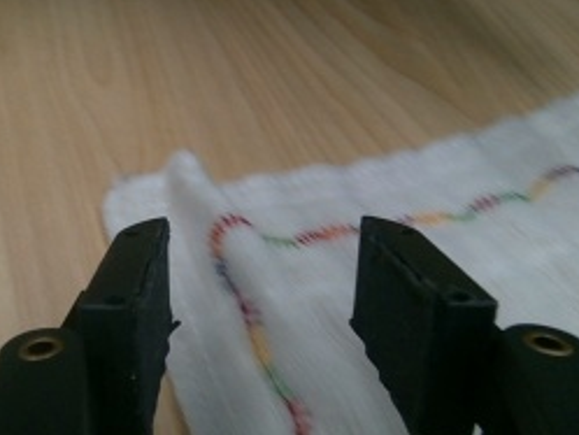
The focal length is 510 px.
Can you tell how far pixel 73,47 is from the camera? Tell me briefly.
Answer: I'd estimate 7.2 in.
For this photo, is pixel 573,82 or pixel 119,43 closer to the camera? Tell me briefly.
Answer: Pixel 119,43 sits closer.
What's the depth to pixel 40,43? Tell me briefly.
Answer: Looks like 7.1 in.
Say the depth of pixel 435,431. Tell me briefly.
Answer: That's 3.1 in.
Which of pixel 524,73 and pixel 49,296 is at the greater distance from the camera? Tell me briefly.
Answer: I'd go with pixel 524,73.
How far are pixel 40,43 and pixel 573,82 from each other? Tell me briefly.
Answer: They're about 8.5 in apart.
